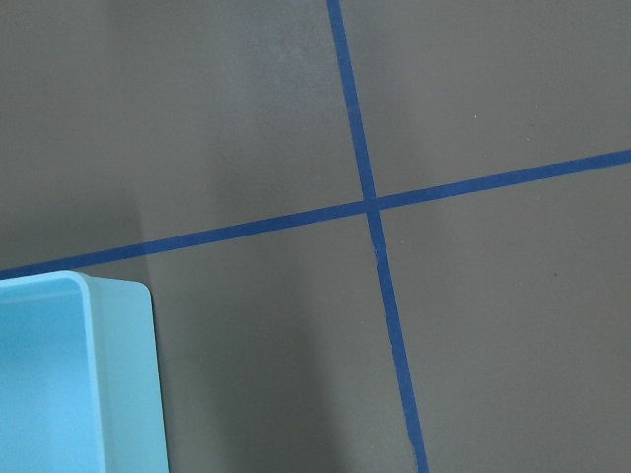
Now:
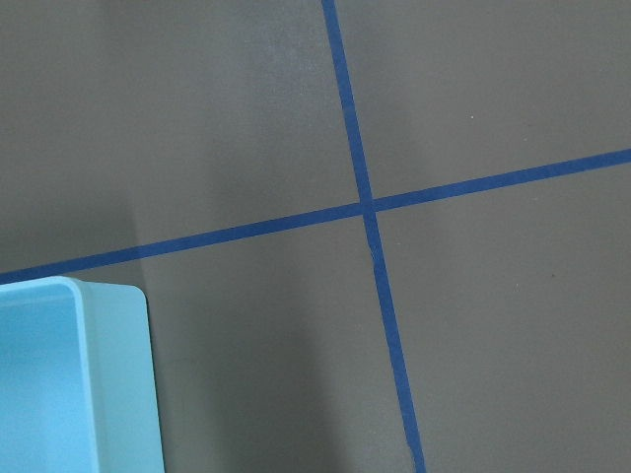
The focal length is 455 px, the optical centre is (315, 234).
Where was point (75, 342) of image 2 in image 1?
[80, 338]
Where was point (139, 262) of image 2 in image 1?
[144, 259]
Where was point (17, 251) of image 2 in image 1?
[22, 248]
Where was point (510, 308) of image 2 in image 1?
[512, 307]
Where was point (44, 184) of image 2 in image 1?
[50, 181]
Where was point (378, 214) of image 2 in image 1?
[381, 212]
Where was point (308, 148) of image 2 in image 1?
[312, 146]
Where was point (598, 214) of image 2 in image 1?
[600, 213]
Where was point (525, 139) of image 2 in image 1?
[528, 139]
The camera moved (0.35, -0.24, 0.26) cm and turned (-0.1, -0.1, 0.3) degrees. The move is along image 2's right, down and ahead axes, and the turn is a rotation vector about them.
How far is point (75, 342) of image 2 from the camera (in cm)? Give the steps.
Same point in image 1: (80, 338)
Lens distortion: small
With the camera's turn undone = (80, 338) rotated by (0.1, 0.1, -0.3) degrees = (82, 338)
Disparity in x = 82 − 75 = 7 px, too small to triangulate
Depth ≈ 36.8 cm
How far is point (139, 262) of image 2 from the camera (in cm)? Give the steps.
Same point in image 1: (144, 259)
Lens distortion: small
With the camera's turn undone = (144, 259) rotated by (0.1, 0.1, -0.3) degrees = (145, 259)
Disparity in x = 145 − 139 = 6 px, too small to triangulate
Depth ≈ 37.4 cm
